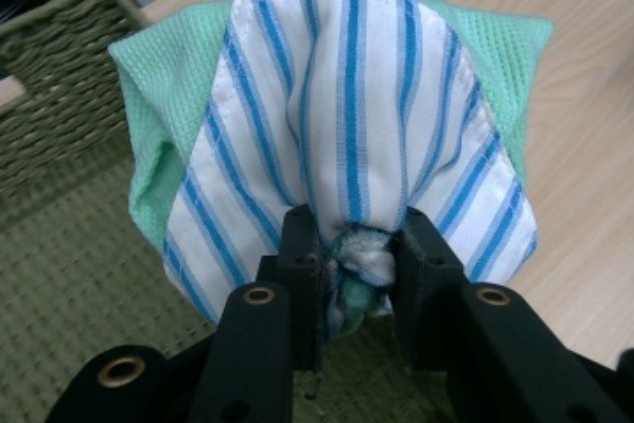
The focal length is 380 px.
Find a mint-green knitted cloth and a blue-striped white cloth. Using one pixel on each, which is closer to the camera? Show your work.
Mint-green knitted cloth: pixel (166, 57), depth: about 12.1 cm
Blue-striped white cloth: pixel (347, 127), depth: about 8.6 cm
Depths: 8.6 < 12.1
Answer: blue-striped white cloth
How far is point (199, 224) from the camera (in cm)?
11.1
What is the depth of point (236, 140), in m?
0.11
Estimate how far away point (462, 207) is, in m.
0.11
